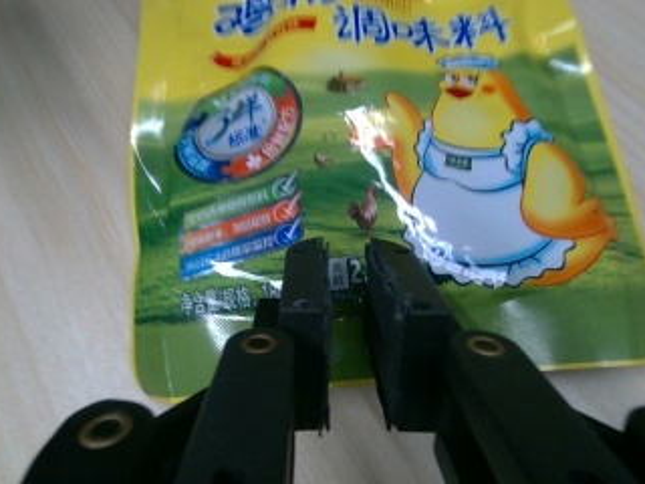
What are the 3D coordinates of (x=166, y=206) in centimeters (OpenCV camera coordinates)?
(-4.7, -1.1, 13.0)

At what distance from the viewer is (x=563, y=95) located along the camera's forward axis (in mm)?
143

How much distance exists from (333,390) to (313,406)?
54 millimetres

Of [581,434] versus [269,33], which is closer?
[581,434]

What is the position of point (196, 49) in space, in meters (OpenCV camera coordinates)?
(-0.045, -0.068, 0.152)

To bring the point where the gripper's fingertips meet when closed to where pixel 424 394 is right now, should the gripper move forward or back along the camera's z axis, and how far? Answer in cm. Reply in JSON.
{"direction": "back", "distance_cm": 4.0}

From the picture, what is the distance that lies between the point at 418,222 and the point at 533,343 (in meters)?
0.042

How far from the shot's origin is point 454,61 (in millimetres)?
141

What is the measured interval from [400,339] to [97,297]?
10.8cm

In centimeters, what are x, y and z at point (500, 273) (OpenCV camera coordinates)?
(4.6, 0.8, 11.4)

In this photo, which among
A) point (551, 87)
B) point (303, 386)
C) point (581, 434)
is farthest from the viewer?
point (551, 87)

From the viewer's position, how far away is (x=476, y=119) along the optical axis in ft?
0.428

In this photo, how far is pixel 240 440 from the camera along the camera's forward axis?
49mm

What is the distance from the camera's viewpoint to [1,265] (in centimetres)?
14.4

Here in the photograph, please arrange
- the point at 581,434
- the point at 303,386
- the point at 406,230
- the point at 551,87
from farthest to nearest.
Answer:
1. the point at 551,87
2. the point at 406,230
3. the point at 303,386
4. the point at 581,434

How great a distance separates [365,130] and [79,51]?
0.140 m

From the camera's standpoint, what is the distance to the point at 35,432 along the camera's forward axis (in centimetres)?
12.1

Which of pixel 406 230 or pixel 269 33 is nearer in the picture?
pixel 406 230

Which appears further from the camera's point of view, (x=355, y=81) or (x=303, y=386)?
(x=355, y=81)

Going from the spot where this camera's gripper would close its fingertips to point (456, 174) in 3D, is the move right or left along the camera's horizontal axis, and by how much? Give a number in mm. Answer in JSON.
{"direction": "right", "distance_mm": 33}

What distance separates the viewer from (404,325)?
6.9cm

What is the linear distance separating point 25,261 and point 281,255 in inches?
3.72

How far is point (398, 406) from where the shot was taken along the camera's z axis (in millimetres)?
74

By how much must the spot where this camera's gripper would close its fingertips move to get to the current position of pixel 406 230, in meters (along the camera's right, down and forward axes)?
(0.018, -0.009, 0.004)

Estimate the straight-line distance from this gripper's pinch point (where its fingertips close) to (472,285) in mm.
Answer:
35

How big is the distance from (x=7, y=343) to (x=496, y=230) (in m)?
0.150

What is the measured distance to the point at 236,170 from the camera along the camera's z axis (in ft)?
0.418
